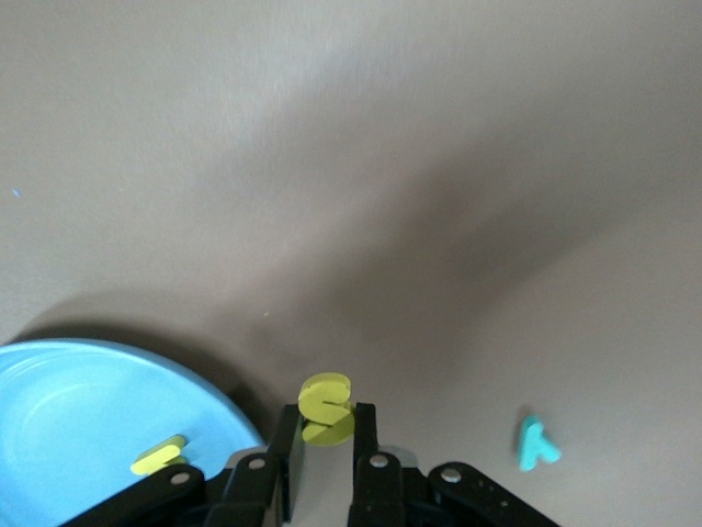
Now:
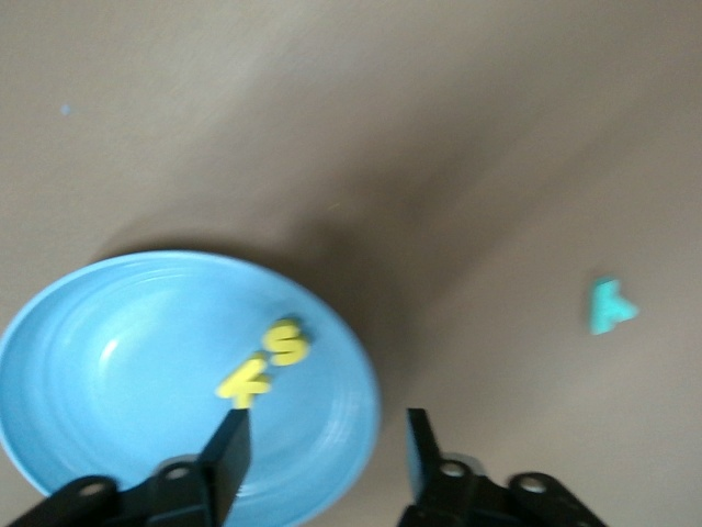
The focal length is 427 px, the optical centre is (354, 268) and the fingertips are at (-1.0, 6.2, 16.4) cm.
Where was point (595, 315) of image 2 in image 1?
[524, 451]
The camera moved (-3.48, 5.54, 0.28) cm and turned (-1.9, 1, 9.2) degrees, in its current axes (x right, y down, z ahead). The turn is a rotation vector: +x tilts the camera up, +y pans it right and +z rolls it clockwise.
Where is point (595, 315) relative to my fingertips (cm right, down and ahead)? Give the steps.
Same point in image 1: (524, 451)
Lens distortion: small
With the camera's turn undone = (524, 451) rotated by (1.9, -1, -9.2) degrees = (539, 405)
Disparity in y = 405 - 315 = 90 px
Pixels from centre = 405 - 268 = 137 px
Depth = (focal length × move down - pixels from centre × move ahead) / disparity = (427 × 5.54 - 137 × 0.28) / 90 = (2365.58 - 38.36) / 90 = 2327.22 / 90 = 25.9 cm
Right of the camera ≈ 14.8 cm
Down from the camera ≈ 2.9 cm
Offset = (right, down, depth) - fingertips = (14.8, 2.9, 25.9) - (-1.0, 6.2, 16.4) = (15.8, -3.3, 9.5) cm
Is that point where the fingertips would close? no
